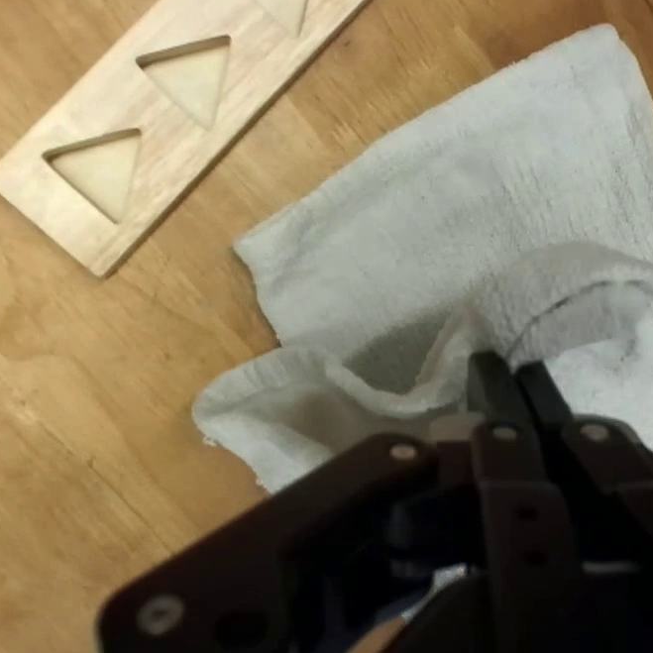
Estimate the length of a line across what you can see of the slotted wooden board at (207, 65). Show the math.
Physical size: about 5.3 cm
Edge pixels: (148, 9), (257, 113)
Apparent size = sqrt((257 - 148)^2 + (113 - 9)^2) = 151 px
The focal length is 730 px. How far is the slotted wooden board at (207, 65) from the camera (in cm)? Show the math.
Distance = focal length * physical size / apparent size = 730 * 5.3 / 151 = 25.6 cm
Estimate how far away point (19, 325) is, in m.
0.274
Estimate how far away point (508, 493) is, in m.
0.102
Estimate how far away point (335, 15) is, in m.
0.280
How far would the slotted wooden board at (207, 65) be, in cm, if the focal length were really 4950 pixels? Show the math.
Distance = focal length * physical size / apparent size = 4950 * 5.3 / 151 = 173.7 cm
